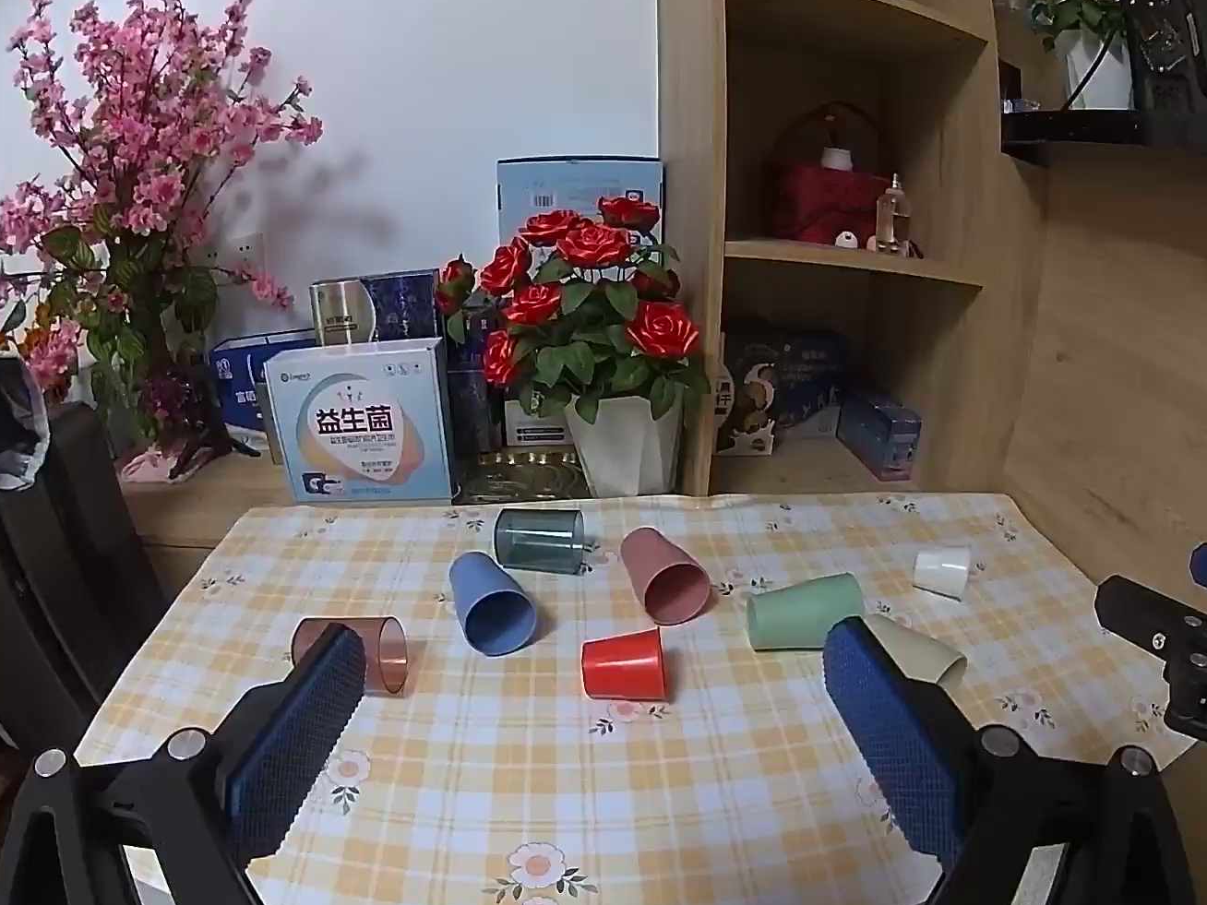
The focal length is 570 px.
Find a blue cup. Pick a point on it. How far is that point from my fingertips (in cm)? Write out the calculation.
Where the fingertips would meet: pixel (590, 609), depth ~ 13.1 cm
Blue cup: pixel (495, 612), depth ~ 54.7 cm
Forward = object depth - fingertip depth = 54.7 - 13.1 = 41.6 cm
Right of the fingertips ~ -9.6 cm
Down from the fingertips ~ 11.5 cm
Distance = sqrt(forward**2 + right**2 + down**2) = sqrt(41.6**2 + (-9.6)**2 + 11.5**2) = 44.2 cm
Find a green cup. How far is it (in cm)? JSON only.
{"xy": [787, 620], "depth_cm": 49.4}
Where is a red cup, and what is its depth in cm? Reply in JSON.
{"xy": [623, 670], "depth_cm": 44.5}
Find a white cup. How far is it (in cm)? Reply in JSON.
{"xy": [941, 570], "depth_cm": 55.6}
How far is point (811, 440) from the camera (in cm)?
104.3
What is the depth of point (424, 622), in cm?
56.1
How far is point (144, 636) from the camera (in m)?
0.719
